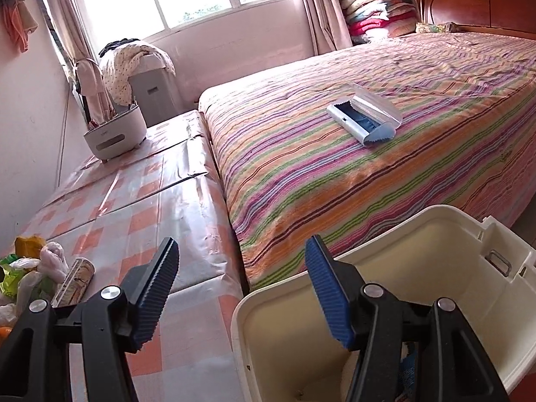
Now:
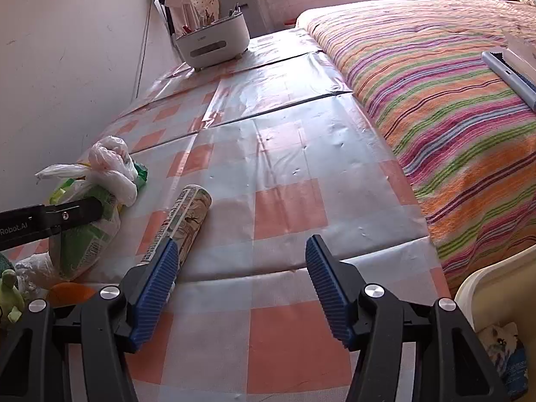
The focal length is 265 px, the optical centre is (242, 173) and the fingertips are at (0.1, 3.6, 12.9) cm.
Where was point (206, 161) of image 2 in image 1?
[97, 241]
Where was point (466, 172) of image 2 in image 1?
[278, 221]
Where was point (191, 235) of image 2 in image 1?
[79, 289]
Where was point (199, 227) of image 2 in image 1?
[85, 285]
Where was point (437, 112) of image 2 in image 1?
[266, 176]
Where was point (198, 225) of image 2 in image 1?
[84, 283]
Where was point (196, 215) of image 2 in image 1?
[82, 276]
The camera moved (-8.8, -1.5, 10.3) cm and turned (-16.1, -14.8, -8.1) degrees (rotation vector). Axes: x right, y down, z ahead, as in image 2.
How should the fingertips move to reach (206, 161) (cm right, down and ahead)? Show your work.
Match in image 1: (97, 241)
Lens distortion: too large to triangulate
Depth by eye ≈ 31.1 cm
Right of the camera = (x - centre x) · depth / focal length = (206 - 242) · 31.1 / 265 = -4.2 cm
Down from the camera = (y - centre y) · depth / focal length = (161 - 173) · 31.1 / 265 = -1.4 cm
Offset = (right, down, depth) - fingertips = (-4.2, -1.4, 31.1) - (0.1, 3.6, 12.9) = (-4.3, -5.0, 18.2) cm
Between the fingers? no
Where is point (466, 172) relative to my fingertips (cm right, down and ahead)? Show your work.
Match in image 1: (278, 221)
Lens distortion: too large to triangulate
Depth by eye ≈ 17.2 cm
Right of the camera ≈ 19.9 cm
Down from the camera ≈ -0.1 cm
Offset = (right, down, depth) - fingertips = (19.9, -0.1, 17.2) - (0.1, 3.6, 12.9) = (19.8, -3.7, 4.3) cm
Between the fingers? no
